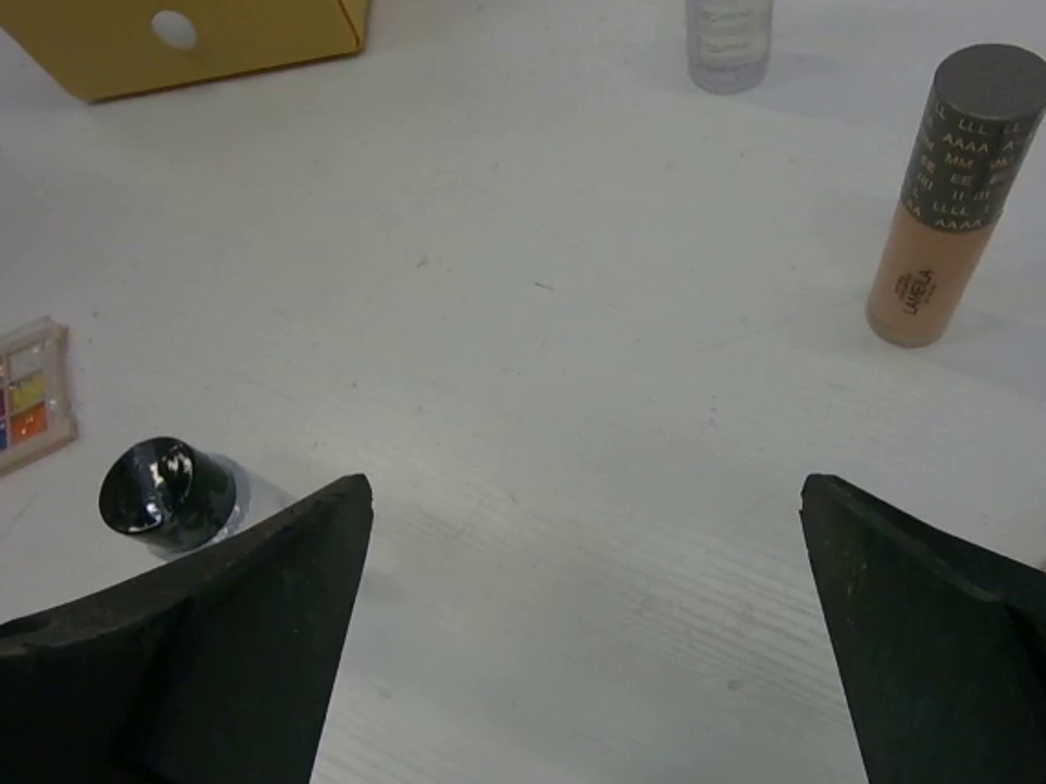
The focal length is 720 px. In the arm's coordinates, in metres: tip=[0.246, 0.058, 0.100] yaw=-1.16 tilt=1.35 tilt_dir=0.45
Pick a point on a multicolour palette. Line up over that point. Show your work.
Multicolour palette: at (35, 422)
Where the gripper would land: (640, 607)
Offset right in the image ≈ -0.274 m
Offset up in the image ≈ 0.091 m
Image right, in the arm's axes = (cos(yaw), sin(yaw)) = (cos(-1.16), sin(-1.16)) = (0.399, -0.917)
Image up, in the arm's axes = (-sin(yaw), cos(yaw)) = (0.917, 0.399)
Move = offset right * image right + offset up * image up = -0.274 * (0.399, -0.917) + 0.091 * (0.917, 0.399) = (-0.026, 0.288) m
Target = tip + move = (0.246, 0.058) + (-0.026, 0.288) = (0.220, 0.346) m
Distance to move = sqrt((-0.026)^2 + 0.288^2) = 0.289 m
Lined up before the move (within 0.02 m)? 0.289 >= 0.02, so no
